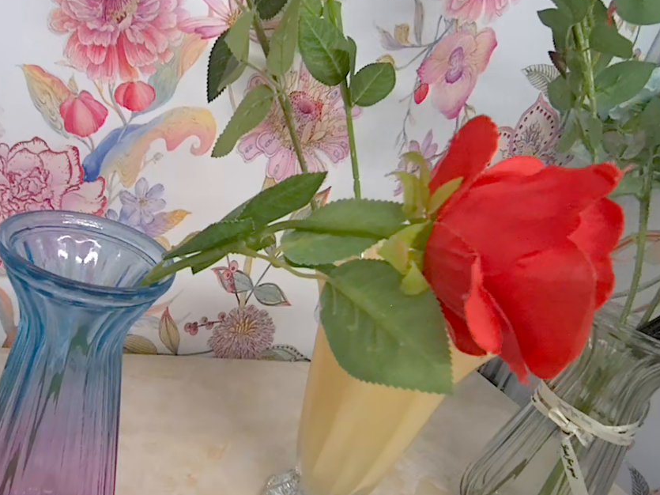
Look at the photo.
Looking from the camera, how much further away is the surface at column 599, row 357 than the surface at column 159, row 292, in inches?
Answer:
11.7 inches
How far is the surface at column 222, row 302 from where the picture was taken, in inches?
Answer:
24.8 inches
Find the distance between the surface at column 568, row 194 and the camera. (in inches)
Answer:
7.9 inches
